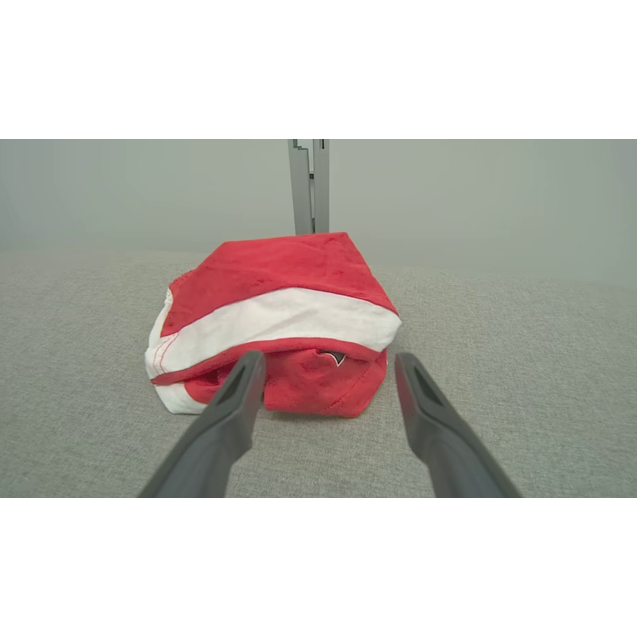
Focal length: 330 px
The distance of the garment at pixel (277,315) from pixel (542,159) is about 0.613 m.
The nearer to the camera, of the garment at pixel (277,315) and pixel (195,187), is the garment at pixel (277,315).
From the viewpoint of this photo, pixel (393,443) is 0.196 m away.
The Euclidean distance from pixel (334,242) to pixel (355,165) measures 0.452 m.
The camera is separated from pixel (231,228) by 0.762 m.
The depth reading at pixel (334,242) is 0.255 m.
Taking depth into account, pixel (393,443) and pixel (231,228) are 0.677 m apart.
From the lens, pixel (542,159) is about 0.569 m away.
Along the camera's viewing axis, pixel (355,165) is 0.638 m out.
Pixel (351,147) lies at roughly 0.625 m from the camera.
